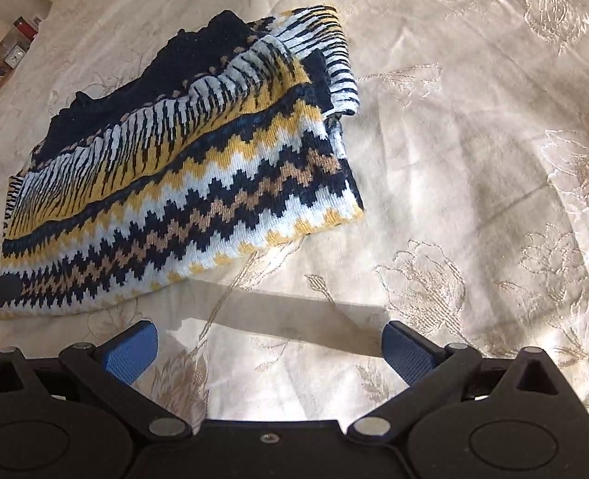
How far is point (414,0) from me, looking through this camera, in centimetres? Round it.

Looks like 22 centimetres.

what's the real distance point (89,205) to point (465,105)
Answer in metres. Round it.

About 0.29 metres apart.

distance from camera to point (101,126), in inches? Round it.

Roughly 12 inches.

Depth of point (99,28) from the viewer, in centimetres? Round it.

That's 51 centimetres.

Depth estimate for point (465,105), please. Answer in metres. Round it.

I'd say 0.18 metres.

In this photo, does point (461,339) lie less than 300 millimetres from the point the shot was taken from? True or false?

True.

